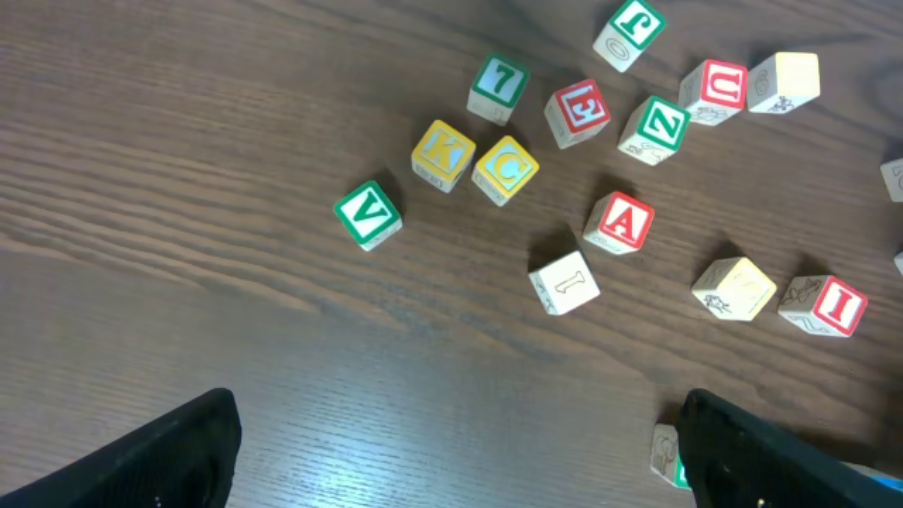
How much more must the gripper move forward for its fingers to be level with the yellow cube @ column 505, row 168?

8.2 inches

how far to the wooden cube @ column 735, row 289 from the fingertips

10.2 inches

What is the lateral distance, with direction, from the gripper tips to the yellow cube @ column 505, row 168?

1.2 inches right

